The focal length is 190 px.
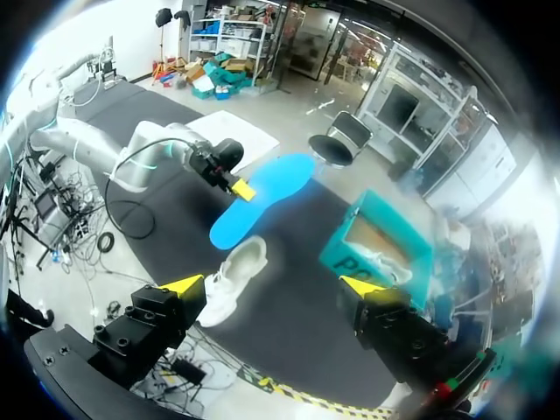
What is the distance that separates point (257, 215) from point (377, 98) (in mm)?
2853

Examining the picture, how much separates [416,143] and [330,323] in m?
2.74

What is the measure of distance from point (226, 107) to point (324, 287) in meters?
2.80

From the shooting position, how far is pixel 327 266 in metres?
0.58

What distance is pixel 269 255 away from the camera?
0.57 metres

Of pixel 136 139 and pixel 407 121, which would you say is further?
pixel 407 121

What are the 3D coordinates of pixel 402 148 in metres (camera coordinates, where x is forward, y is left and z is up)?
(2.389, -2.111, 1.057)

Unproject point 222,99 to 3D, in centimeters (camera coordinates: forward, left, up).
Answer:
(257.9, 85.9, 187.7)

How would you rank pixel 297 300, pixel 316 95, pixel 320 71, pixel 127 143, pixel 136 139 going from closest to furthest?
pixel 136 139
pixel 297 300
pixel 127 143
pixel 316 95
pixel 320 71

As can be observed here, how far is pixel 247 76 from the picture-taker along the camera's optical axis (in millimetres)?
2738

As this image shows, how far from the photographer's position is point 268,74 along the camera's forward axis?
282.8 centimetres

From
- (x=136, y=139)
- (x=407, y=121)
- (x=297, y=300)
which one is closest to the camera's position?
(x=136, y=139)

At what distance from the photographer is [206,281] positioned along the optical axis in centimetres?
46.6

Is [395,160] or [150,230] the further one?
[395,160]

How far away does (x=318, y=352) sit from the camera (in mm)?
425

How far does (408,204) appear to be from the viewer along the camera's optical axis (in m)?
2.12

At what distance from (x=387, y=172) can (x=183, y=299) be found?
295.4 centimetres

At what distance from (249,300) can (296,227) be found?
0.972 feet

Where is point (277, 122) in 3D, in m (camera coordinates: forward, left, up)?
(2.425, -0.049, 1.273)

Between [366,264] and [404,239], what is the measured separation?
33.2cm

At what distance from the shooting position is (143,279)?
40.06 inches

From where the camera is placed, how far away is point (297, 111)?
2.77 meters
